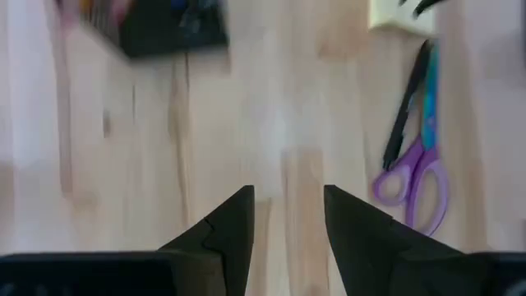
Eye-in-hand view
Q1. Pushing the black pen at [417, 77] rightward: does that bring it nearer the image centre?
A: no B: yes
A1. A

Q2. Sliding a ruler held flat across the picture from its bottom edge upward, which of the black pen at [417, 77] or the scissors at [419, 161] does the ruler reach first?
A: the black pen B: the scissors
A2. B

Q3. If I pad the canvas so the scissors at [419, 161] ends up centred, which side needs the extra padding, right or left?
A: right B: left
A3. A

